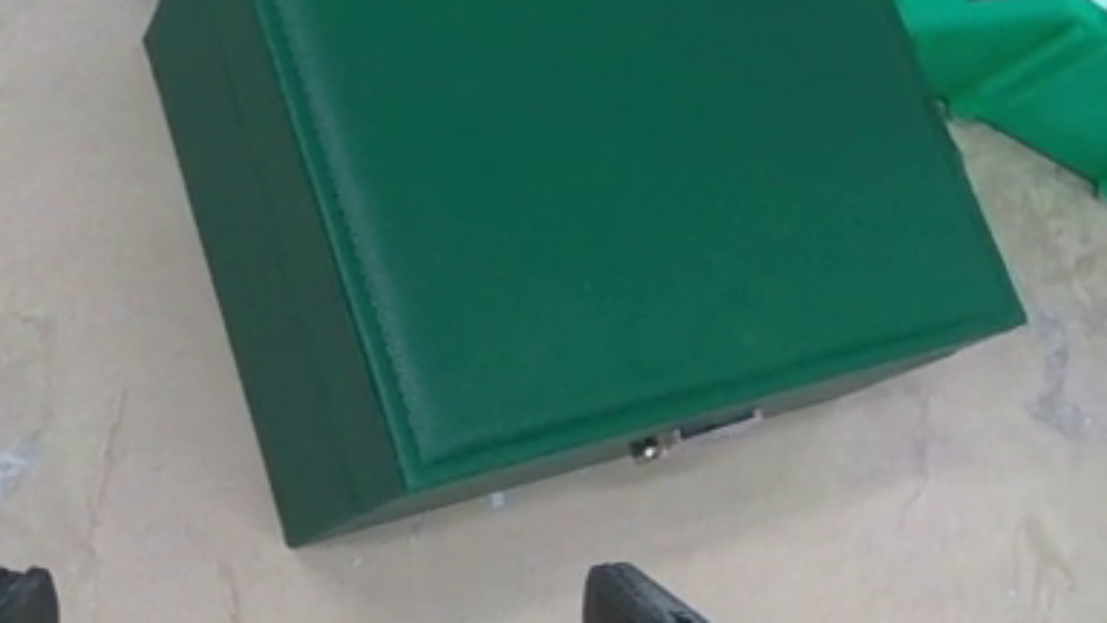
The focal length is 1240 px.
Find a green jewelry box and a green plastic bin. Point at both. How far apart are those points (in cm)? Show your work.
Green jewelry box: pixel (586, 211), depth: about 33.2 cm
Green plastic bin: pixel (1102, 90), depth: about 50.1 cm
Gap in the image plane: about 25.1 cm
Depth gap = 50.1 - 33.2 = 16.9 cm
Distance = sqrt(gap in the image plane^2 + depth gap^2) = sqrt(25.1^2 + 16.9^2) = 30.3 cm
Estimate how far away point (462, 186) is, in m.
0.32
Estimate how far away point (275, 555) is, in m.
0.37
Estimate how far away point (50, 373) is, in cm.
35.6
